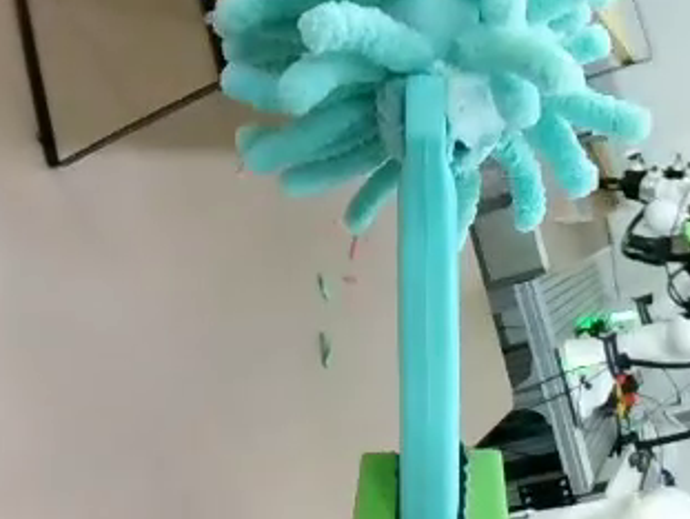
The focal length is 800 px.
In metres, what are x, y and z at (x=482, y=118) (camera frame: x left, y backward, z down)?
(-0.024, -0.139, -0.025)

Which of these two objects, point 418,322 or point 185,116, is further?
point 185,116

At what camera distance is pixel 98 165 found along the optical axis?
0.559 meters

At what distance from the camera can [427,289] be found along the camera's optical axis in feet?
0.424

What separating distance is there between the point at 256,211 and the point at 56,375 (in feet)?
0.949

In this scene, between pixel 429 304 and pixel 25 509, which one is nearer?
pixel 429 304

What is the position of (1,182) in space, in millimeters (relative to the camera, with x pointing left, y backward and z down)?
(216, -475, -49)

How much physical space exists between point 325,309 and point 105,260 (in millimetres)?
284

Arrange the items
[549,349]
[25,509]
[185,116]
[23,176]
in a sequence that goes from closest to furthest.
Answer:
[25,509], [23,176], [185,116], [549,349]

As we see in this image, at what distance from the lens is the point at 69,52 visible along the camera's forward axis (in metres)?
0.558

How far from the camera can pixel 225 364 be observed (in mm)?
626

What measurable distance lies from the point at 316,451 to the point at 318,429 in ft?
0.069

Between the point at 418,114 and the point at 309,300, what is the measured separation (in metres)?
0.635

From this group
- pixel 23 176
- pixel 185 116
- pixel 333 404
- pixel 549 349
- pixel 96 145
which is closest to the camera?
pixel 23 176

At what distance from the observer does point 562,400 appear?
2092 millimetres

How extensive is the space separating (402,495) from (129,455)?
427 millimetres

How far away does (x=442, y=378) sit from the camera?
0.126 m

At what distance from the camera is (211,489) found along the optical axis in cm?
57.0

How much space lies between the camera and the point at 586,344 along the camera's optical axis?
2.147 m

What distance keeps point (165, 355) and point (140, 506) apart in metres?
0.114

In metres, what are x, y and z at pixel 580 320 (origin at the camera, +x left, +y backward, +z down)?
(-0.715, -2.376, 0.182)

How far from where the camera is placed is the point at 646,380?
2814 mm

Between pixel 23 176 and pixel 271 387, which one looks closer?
pixel 23 176
